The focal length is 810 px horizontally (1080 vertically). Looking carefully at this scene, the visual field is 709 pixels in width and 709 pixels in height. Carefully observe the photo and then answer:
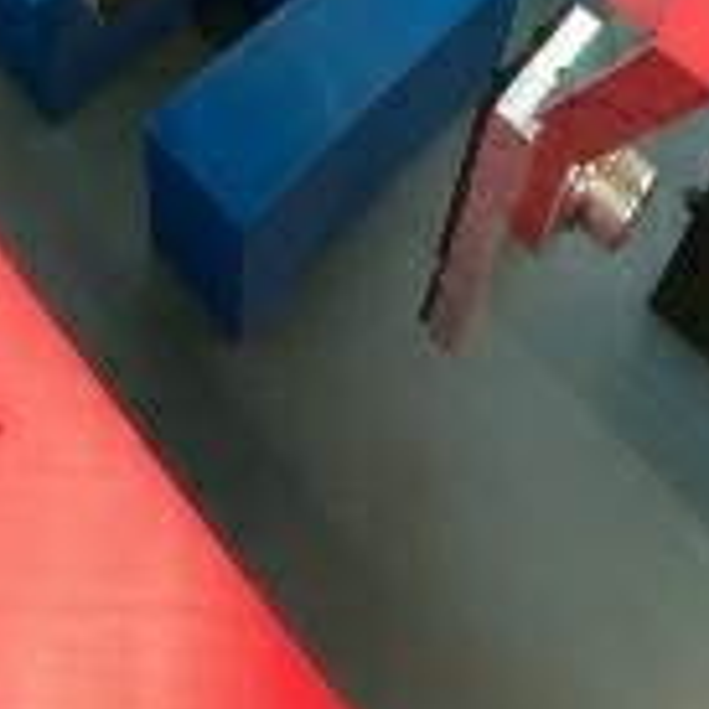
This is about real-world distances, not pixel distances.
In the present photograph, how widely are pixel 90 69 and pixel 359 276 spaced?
80 mm

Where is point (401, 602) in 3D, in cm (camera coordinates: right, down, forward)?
(0.8, 3.5, 15.9)

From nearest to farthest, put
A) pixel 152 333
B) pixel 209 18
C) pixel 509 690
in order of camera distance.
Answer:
pixel 509 690 < pixel 152 333 < pixel 209 18

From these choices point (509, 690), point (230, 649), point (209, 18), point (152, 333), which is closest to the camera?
point (230, 649)

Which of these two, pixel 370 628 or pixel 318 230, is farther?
pixel 318 230

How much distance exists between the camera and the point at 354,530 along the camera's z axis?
0.164m

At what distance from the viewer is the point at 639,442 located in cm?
18.3

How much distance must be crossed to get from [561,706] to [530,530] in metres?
0.026

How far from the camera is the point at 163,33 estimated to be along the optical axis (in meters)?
0.215

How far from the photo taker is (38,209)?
0.186 m

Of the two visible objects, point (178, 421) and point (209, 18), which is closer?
point (178, 421)

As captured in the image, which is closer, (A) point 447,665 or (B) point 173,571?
(B) point 173,571

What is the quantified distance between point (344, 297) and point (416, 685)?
0.066m

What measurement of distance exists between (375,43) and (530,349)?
0.062 metres

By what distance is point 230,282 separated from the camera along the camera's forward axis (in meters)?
0.167

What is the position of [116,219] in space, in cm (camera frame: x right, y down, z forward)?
(-5.7, -2.4, 18.8)

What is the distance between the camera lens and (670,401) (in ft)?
0.618

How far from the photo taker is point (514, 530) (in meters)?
0.169

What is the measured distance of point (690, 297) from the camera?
0.190 meters

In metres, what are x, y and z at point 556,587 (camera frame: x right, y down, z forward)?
(0.038, 0.033, 0.166)

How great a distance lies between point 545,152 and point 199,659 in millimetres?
68

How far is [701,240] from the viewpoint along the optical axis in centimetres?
18.1

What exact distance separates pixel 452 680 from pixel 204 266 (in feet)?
0.258
